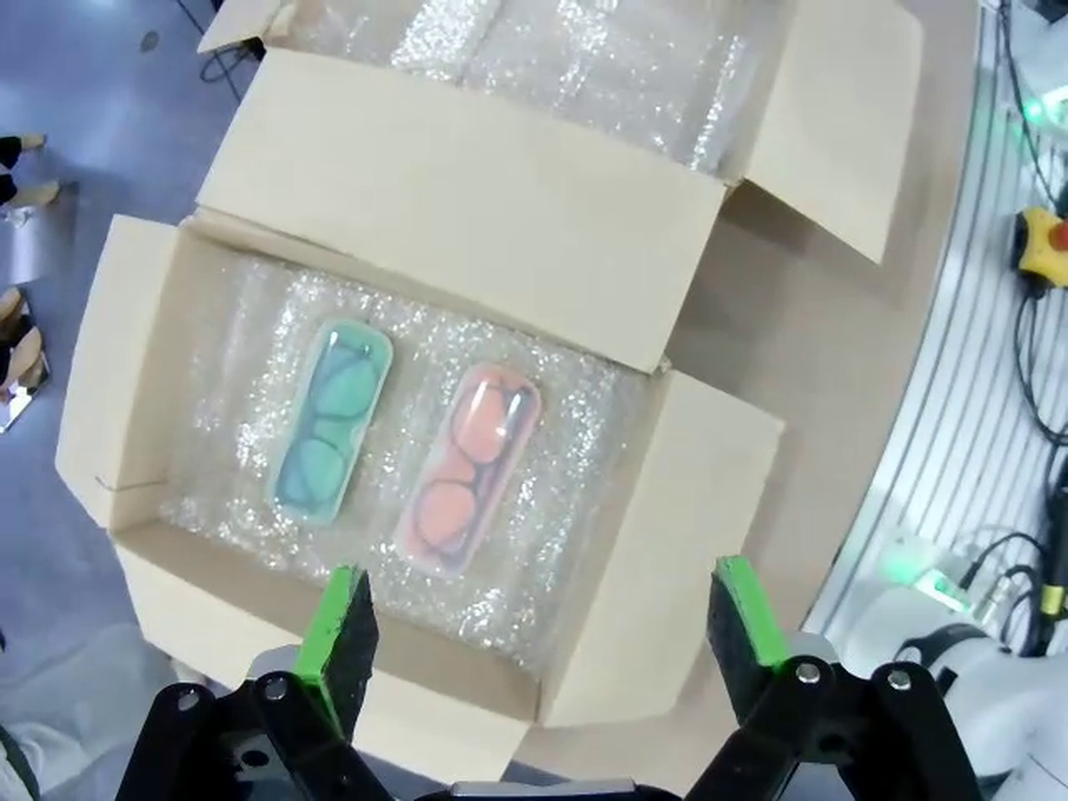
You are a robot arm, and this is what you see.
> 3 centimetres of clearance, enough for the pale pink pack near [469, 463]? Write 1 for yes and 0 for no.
0
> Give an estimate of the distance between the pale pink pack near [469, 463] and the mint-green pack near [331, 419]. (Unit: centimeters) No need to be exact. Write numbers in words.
twelve centimetres
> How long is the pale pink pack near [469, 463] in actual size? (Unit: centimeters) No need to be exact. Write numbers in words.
seventeen centimetres
